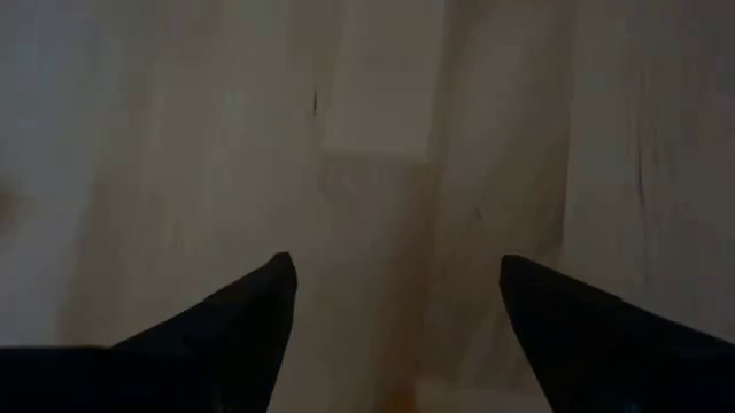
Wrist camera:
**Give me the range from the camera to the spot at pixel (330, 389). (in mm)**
approx. 137 millimeters

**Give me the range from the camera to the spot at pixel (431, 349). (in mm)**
approx. 135 millimeters

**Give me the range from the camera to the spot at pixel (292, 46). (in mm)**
approx. 158 millimeters

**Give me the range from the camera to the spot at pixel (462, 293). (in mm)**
approx. 136 millimeters

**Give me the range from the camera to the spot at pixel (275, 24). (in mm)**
approx. 160 millimeters

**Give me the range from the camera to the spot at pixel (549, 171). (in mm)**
approx. 138 millimeters

